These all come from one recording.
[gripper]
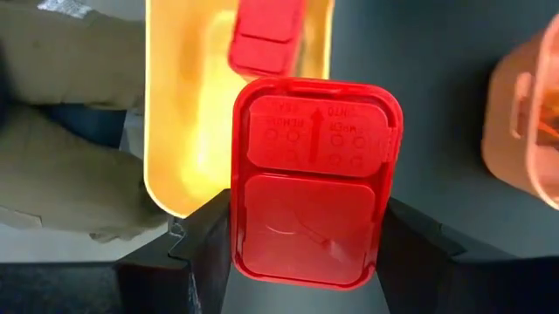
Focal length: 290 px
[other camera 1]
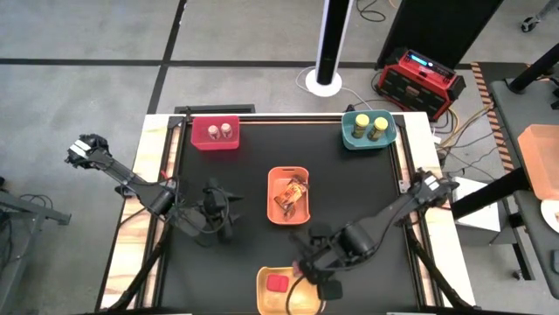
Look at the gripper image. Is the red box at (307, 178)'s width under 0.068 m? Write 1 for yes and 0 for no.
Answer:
1
